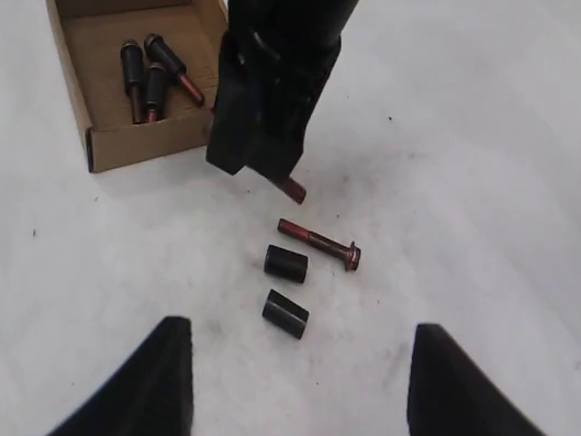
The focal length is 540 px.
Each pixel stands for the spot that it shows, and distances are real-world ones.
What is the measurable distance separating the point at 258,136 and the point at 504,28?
1.458 ft

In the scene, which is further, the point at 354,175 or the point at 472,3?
the point at 472,3

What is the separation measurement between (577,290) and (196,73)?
351 millimetres

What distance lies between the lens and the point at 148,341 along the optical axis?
0.344 feet

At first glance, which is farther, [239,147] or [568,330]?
[568,330]

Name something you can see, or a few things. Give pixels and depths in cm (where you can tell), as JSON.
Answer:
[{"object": "sleeves", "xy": [287, 313], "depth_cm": 33.6}, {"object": "box", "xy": [68, 52]}]

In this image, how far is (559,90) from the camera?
0.562m

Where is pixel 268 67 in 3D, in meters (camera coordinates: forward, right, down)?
(0.244, -0.010, -0.068)

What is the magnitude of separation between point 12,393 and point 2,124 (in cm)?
18.9

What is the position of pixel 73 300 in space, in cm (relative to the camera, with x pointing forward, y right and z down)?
(32.3, -12.7, 4.8)

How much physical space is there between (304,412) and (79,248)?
0.558ft

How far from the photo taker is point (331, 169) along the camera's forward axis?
1.431 ft

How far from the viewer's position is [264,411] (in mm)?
322

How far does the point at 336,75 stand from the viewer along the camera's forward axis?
49.0cm

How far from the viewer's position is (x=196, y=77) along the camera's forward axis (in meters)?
0.444

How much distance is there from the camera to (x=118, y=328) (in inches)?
12.58

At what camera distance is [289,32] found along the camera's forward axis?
237mm

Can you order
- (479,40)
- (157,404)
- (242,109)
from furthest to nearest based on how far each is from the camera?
1. (479,40)
2. (242,109)
3. (157,404)
